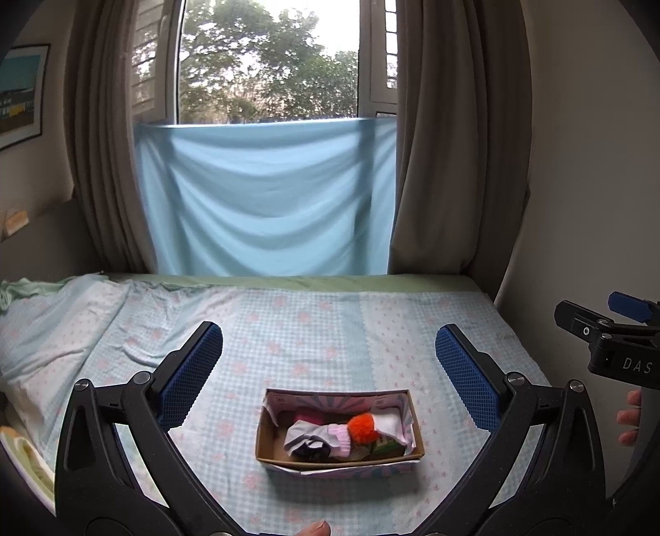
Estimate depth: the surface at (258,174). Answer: 102.7 cm.
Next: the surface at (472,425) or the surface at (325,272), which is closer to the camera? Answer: The surface at (472,425).
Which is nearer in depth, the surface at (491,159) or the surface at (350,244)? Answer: The surface at (491,159).
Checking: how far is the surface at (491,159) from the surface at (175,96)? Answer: 139.9 cm.
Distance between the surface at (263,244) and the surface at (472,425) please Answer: 108.8 cm.
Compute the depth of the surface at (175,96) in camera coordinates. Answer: 86.0 cm.
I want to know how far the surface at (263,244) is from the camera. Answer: 117.0 cm.
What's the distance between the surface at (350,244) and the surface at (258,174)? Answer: 52.8 cm.
